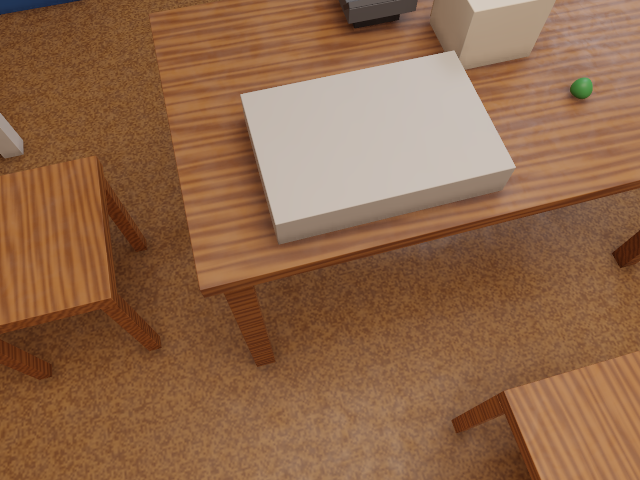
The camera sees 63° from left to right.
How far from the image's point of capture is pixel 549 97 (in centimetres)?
112.1

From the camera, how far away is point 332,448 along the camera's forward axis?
153.3cm

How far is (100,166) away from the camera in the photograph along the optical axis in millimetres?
1413

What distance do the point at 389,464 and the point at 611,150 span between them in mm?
1030

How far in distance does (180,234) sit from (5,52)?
3.975ft

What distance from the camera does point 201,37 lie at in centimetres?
119.2

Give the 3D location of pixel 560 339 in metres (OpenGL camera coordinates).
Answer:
(0.778, -0.322, -1.683)

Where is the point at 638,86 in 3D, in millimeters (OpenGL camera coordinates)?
(696, 335, -1137)

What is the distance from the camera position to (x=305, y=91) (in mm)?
1020

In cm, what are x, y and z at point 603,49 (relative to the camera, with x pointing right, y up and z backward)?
(64.6, 43.4, -118.5)

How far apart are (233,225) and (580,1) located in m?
1.000

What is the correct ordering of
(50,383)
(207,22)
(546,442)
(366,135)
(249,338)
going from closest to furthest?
(366,135) < (546,442) < (207,22) < (249,338) < (50,383)

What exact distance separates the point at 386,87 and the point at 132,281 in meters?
1.150

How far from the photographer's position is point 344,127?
0.982 meters

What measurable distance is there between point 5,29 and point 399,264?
1993 mm

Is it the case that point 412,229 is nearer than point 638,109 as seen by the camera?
Yes

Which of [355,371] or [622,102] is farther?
[355,371]

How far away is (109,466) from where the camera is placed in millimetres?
1508

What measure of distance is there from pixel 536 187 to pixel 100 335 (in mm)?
1373

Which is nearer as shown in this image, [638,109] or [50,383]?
[638,109]

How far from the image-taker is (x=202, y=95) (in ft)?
3.664

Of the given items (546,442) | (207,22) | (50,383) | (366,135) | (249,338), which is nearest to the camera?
(366,135)

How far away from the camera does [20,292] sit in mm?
1223
